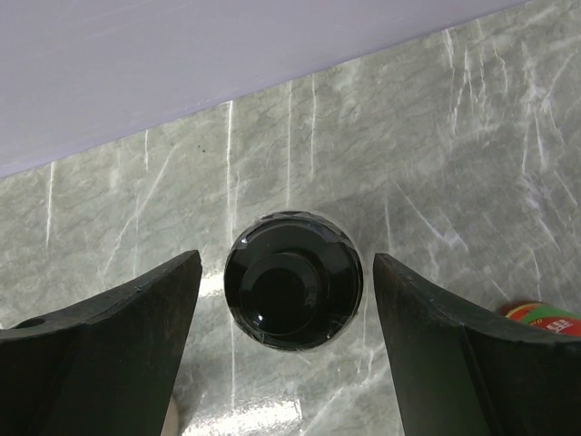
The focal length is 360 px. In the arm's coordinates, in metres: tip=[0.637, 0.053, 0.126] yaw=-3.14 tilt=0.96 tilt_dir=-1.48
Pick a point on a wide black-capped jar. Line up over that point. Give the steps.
Wide black-capped jar: at (293, 274)
Going straight down, the gripper lands at: (284, 260)
Offset right in the picture ≈ 0.009 m
Offset up in the picture ≈ -0.002 m
Picture right, in the arm's axes = (cos(yaw), sin(yaw)) = (cos(-3.14), sin(-3.14)) = (-1.000, -0.002)
Picture up, in the arm's axes = (-sin(yaw), cos(yaw)) = (0.002, -1.000)
Move = offset right × picture right + offset up × picture up = 0.009 × (-1.000, -0.002) + (-0.002) × (0.002, -1.000) = (-0.009, 0.002) m
Target = tip + move = (0.637, 0.053) + (-0.009, 0.002) = (0.628, 0.055) m
Length of the move = √((-0.009)² + 0.002²) = 0.009 m
Lined up before the move (within 0.02 m)? 0.009 < 0.02, so yes
